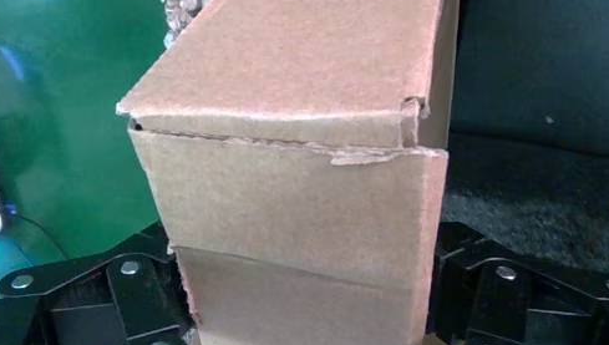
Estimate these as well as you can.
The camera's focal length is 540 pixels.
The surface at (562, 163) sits 0.362m from the camera.
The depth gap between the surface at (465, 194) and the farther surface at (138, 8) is 0.869m.
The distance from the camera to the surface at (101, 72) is 1.338m.
